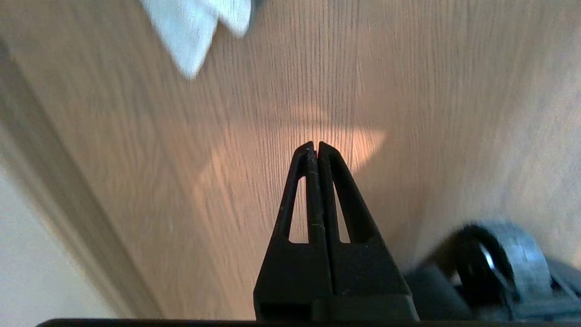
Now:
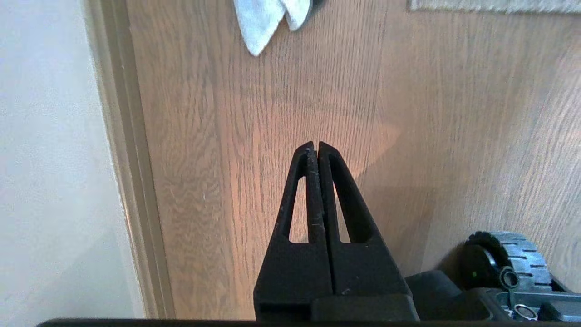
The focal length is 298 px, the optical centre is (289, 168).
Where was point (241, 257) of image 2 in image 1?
[226, 274]
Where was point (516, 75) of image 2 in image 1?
[524, 51]
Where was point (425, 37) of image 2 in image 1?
[412, 18]
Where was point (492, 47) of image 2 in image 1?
[497, 20]
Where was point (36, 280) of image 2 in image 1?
out of view
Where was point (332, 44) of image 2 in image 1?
[291, 41]
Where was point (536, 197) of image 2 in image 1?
[536, 178]
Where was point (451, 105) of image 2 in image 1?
[445, 96]
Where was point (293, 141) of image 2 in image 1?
[262, 161]
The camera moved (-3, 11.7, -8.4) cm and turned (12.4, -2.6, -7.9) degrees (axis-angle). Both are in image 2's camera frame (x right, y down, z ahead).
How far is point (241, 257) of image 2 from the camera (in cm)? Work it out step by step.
Match in image 1: (226, 274)
Lens distortion: small
Corrected for the turn = (226, 274) rotated by (-12.4, 2.6, 7.9) degrees = (214, 342)
Shift in y = 342 − 257 = 85 px
Pixels from centre = 342 − 168 = 174 px
Depth = (focal length × move down − pixels from centre × move ahead) ÷ shift = (298 × 11.7 − 174 × (-8.4)) ÷ 85 = (3486.6 − (-1461.6)) ÷ 85 = 4948.2 ÷ 85 = 58.2 cm
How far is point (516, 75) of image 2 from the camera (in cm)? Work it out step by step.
Match in image 1: (524, 51)
Lens distortion: small
Corrected for the turn = (524, 51) rotated by (-12.4, 2.6, 7.9) degrees = (544, 151)
Shift in y = 151 − 75 = 76 px
Pixels from centre = 151 − 168 = -17 px
Depth = (focal length × move down − pixels from centre × move ahead) ÷ shift = (298 × 11.7 − (-17) × (-8.4)) ÷ 76 = (3486.6 − 142.8) ÷ 76 = 3343.8 ÷ 76 = 44.0 cm
